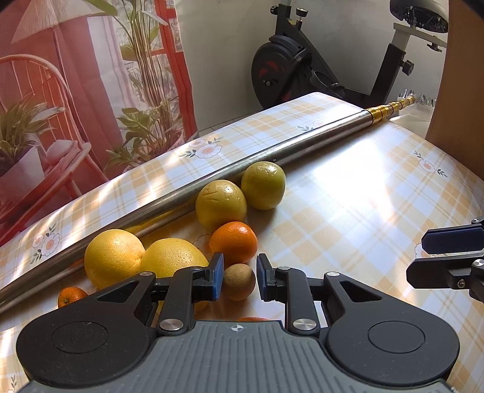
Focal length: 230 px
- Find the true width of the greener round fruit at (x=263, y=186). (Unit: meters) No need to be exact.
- About 0.04 m across.
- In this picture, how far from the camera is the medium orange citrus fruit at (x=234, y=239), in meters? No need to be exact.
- Maybe 0.17 m.
